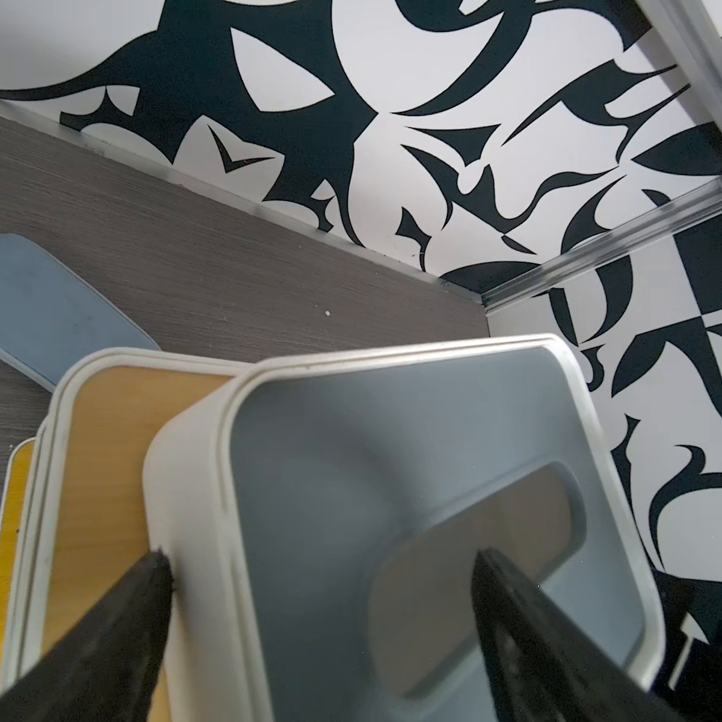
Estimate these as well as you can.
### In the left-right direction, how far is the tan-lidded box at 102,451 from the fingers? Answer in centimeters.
Left: 6.4 centimeters.

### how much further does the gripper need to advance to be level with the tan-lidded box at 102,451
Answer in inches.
1.3 inches.

